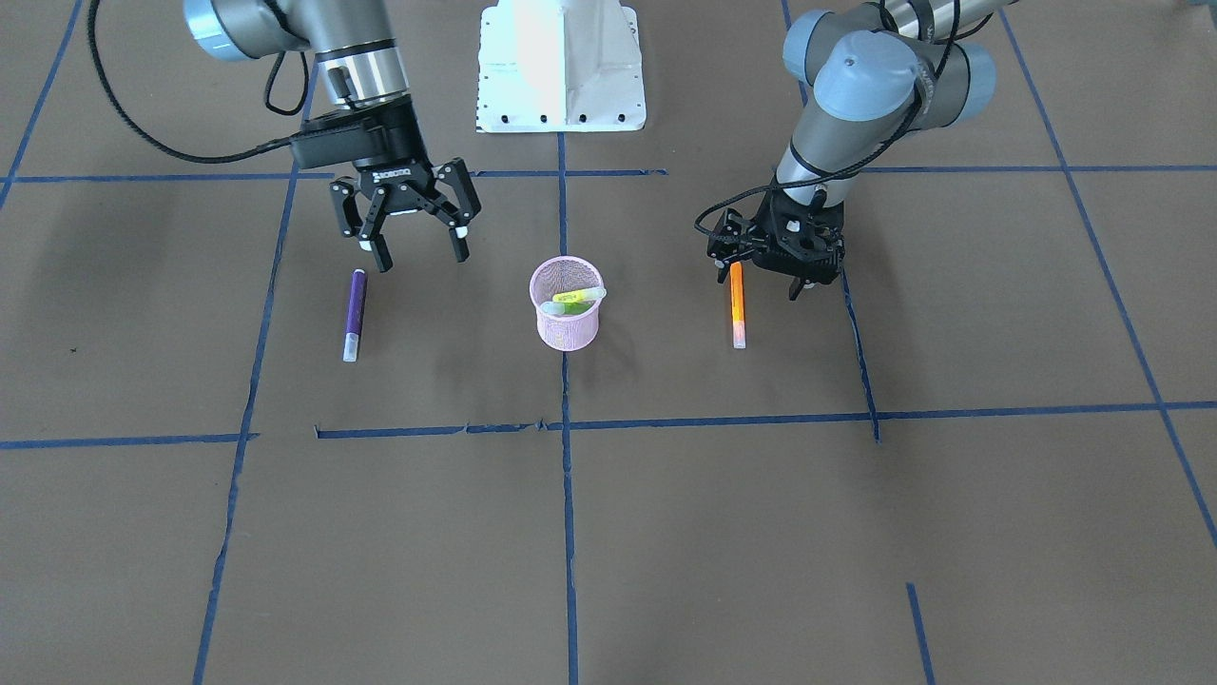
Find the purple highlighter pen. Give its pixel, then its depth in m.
(357, 303), 0.882 m
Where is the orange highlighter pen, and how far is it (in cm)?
(736, 268), 93.0 cm
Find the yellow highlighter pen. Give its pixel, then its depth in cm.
(576, 296), 83.4 cm
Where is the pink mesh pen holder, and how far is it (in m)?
(554, 276), 0.859 m
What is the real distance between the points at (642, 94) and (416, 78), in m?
0.365
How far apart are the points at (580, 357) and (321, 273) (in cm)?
38.1
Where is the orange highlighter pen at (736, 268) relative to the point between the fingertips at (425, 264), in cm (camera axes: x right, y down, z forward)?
38.0, -2.0, 21.2
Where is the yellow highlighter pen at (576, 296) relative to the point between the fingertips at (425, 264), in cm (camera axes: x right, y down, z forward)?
15.9, 2.6, 11.6
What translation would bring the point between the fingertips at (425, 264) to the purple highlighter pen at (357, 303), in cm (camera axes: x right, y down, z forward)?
-13.8, 3.1, 16.4
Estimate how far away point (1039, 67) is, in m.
1.130
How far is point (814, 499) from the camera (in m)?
0.809
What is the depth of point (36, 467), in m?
0.785
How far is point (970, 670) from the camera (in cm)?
73.7
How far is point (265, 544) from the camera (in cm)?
75.9
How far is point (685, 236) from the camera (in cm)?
95.7
